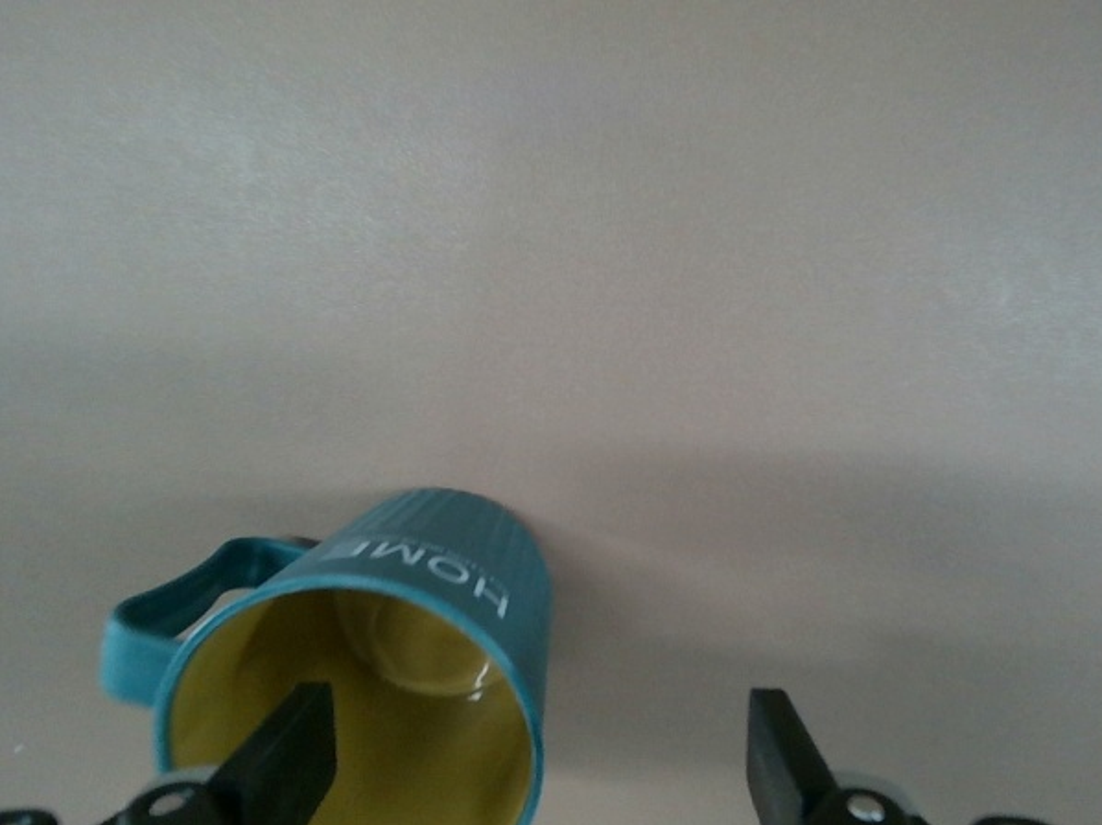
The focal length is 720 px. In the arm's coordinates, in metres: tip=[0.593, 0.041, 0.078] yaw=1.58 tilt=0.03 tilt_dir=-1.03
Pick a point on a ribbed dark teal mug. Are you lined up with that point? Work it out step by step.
Ribbed dark teal mug: pixel (415, 579)
Where the gripper would land: (547, 704)
Gap right in the picture ≈ -0.028 m
Gap up in the picture ≈ 0.031 m
Picture right, in the arm's axes = (cos(yaw), sin(yaw)) = (cos(1.58), sin(1.58)) = (-0.009, 1.000)
Picture up, in the arm's axes = (-sin(yaw), cos(yaw)) = (-1.000, -0.009)
Move = gap right * picture right + gap up * picture up = -0.028 * (-0.009, 1.000) + 0.031 * (-1.000, -0.009) = (-0.031, -0.028) m
New position = tip + move = (0.593, 0.041) + (-0.031, -0.028) = (0.562, 0.013) m
Length of the move = sqrt((-0.031)^2 + (-0.028)^2) = 0.042 m
Lined up (within 0.02 m)? 0.042 >= 0.02, so no
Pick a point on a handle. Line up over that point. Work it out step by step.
Handle: pixel (144, 625)
Where the gripper would land: (547, 704)
Gap right in the picture ≈ -0.096 m
Gap up in the picture ≈ 0.018 m
Picture right, in the arm's axes = (cos(yaw), sin(yaw)) = (cos(1.58), sin(1.58)) = (-0.009, 1.000)
Picture up, in the arm's axes = (-sin(yaw), cos(yaw)) = (-1.000, -0.009)
Move = gap right * picture right + gap up * picture up = -0.096 * (-0.009, 1.000) + 0.018 * (-1.000, -0.009) = (-0.017, -0.096) m
New position = tip + move = (0.593, 0.041) + (-0.017, -0.096) = (0.576, -0.055) m
Length of the move = sqrt((-0.017)^2 + (-0.096)^2) = 0.097 m
Lined up already (within 0.02 m)? 0.097 >= 0.02, so no
